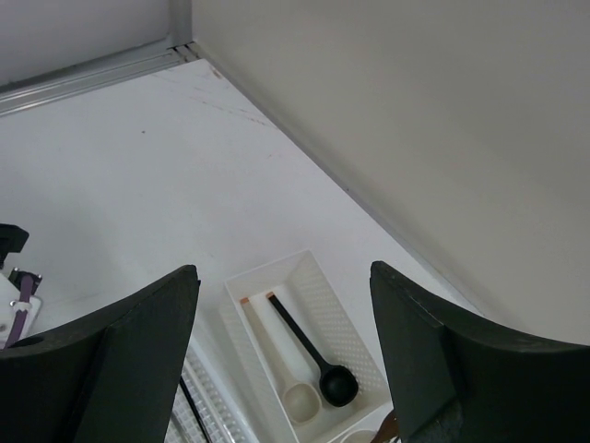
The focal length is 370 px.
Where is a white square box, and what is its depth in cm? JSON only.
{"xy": [296, 277], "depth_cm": 50.9}
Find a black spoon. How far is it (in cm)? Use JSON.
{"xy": [338, 385], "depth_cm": 45.2}
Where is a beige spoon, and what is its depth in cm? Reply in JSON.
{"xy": [301, 401], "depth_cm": 45.1}
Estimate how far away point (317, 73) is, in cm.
61.7
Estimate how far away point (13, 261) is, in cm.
46.3
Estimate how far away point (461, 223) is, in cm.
56.0
